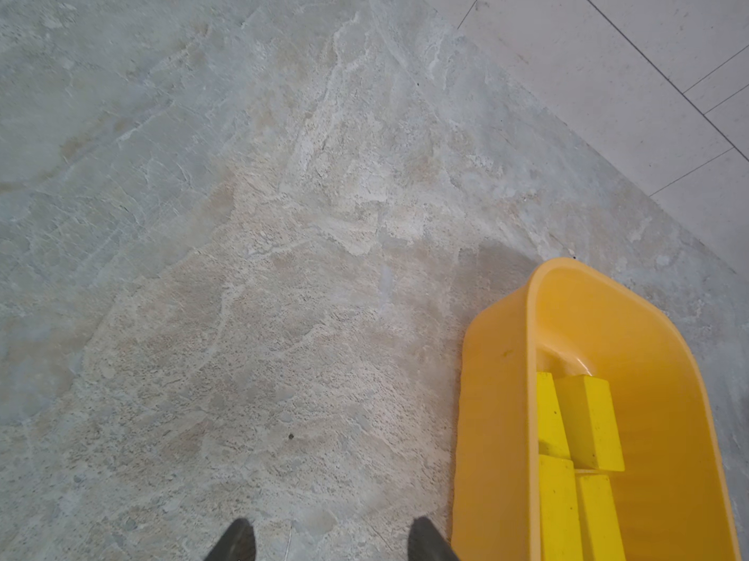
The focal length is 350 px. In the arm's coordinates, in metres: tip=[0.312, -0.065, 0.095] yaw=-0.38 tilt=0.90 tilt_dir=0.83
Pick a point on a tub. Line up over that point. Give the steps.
Tub: at (493, 436)
Going straight down, the gripper lands at: (260, 503)
Gap right in the picture ≈ 0.111 m
Gap up in the picture ≈ 0.029 m
Picture right, in the arm's axes = (cos(yaw), sin(yaw)) = (cos(-0.38), sin(-0.38)) = (0.929, -0.371)
Picture up, in the arm's axes = (-sin(yaw), cos(yaw)) = (0.371, 0.929)
Move = gap right × picture right + gap up × picture up = 0.111 × (0.929, -0.371) + 0.029 × (0.371, 0.929) = (0.114, -0.014) m
New position = tip + move = (0.312, -0.065) + (0.114, -0.014) = (0.426, -0.079) m
Length of the move = √(0.114² + (-0.014)²) = 0.115 m
Lined up already (within 0.02 m)? 0.115 ≥ 0.02, so no
